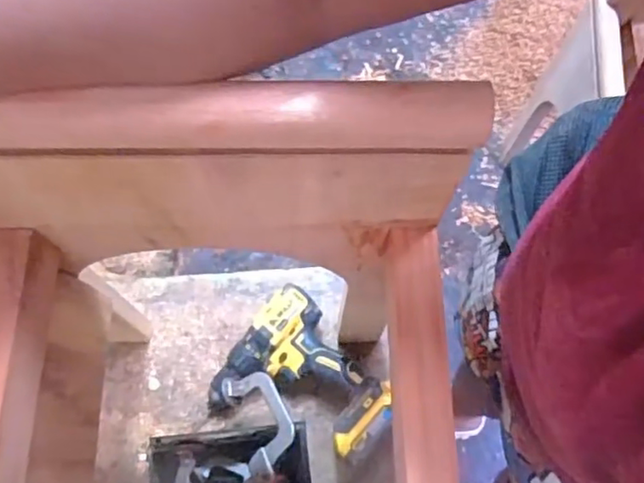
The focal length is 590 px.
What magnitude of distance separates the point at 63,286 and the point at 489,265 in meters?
0.414

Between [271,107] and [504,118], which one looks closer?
[271,107]

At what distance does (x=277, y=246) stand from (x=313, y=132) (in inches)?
6.55

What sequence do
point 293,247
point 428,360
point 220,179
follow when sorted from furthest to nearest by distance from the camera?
point 293,247 → point 428,360 → point 220,179

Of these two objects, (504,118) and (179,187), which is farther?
(504,118)

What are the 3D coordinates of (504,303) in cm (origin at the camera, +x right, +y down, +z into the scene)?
(12.6, 4.3, 40.7)

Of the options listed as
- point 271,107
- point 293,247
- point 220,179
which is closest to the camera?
point 271,107

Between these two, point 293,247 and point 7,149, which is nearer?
point 7,149

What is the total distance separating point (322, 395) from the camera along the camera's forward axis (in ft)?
2.647

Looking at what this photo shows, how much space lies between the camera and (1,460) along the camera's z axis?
391mm

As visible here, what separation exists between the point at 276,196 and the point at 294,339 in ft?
1.404

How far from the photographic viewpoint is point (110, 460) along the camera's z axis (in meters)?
0.769

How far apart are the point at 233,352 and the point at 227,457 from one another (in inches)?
5.13

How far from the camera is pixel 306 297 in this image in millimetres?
782

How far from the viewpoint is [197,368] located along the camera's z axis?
2.658 ft

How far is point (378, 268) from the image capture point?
50.8cm

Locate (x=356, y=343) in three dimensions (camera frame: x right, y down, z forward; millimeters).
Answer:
(48, 144, 828)

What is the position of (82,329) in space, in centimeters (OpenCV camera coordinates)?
(-21.8, 8.0, 53.6)

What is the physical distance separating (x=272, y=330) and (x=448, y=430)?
42.3 cm

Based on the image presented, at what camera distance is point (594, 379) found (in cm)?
28.9

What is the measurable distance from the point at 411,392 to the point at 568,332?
0.391 ft

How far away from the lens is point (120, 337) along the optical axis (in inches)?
32.14

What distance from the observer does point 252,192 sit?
0.372m
